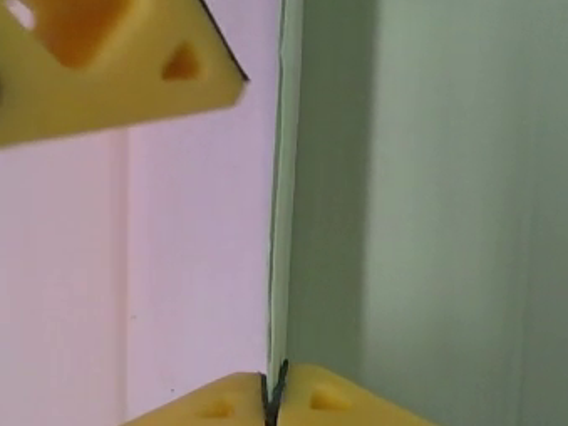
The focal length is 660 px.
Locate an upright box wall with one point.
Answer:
(530,228)

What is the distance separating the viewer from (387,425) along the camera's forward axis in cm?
7.6

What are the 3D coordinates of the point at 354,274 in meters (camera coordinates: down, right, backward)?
(0.011, 0.013, -0.120)

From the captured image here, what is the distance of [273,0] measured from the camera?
0.307m

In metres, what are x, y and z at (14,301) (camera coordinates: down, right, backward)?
(0.064, -0.196, -0.478)

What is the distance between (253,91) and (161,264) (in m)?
0.166

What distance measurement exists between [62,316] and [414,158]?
0.433 meters

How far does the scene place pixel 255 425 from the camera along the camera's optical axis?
0.251 feet

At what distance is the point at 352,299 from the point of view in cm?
12.1

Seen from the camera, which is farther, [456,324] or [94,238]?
[94,238]

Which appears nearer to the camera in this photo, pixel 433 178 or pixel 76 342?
pixel 433 178

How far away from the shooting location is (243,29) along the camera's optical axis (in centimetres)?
33.4

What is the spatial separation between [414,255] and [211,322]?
279 millimetres

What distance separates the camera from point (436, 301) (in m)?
0.116

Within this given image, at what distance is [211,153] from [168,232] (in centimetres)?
8.6

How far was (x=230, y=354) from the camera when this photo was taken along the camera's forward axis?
36.3 cm

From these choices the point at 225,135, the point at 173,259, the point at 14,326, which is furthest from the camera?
the point at 14,326

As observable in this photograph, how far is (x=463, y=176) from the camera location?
0.371 ft
